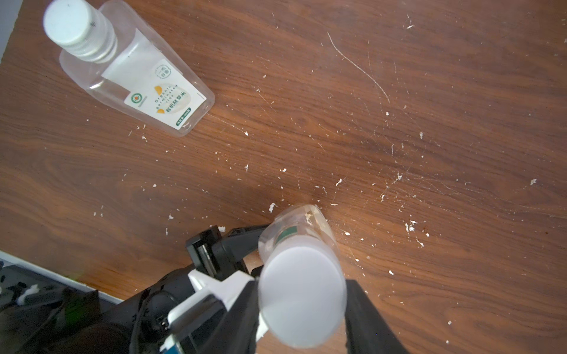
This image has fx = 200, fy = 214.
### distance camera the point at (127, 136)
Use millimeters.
Around 310 millimeters.

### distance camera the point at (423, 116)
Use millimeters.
Around 294 millimeters.

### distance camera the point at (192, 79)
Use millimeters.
Around 244 millimeters.

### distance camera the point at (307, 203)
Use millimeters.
Around 292 millimeters.

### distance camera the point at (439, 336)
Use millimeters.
Around 276 millimeters.

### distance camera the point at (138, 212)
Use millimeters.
Around 303 millimeters.

